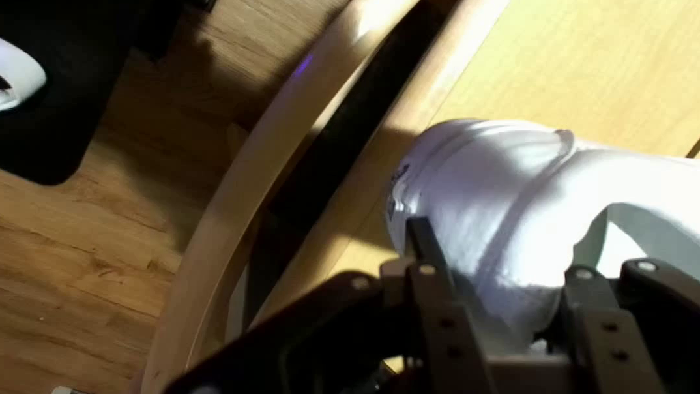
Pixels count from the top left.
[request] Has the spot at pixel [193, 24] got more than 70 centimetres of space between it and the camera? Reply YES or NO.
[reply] YES
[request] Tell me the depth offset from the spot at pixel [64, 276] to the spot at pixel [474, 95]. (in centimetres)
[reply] -75.8 centimetres
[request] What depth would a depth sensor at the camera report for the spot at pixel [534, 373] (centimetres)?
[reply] 9.1 centimetres
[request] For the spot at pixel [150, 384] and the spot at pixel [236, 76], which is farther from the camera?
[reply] The spot at pixel [236, 76]
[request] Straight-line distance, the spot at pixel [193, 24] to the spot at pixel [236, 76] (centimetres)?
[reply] 13.1 centimetres
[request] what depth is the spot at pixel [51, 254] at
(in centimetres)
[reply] 111.4 centimetres
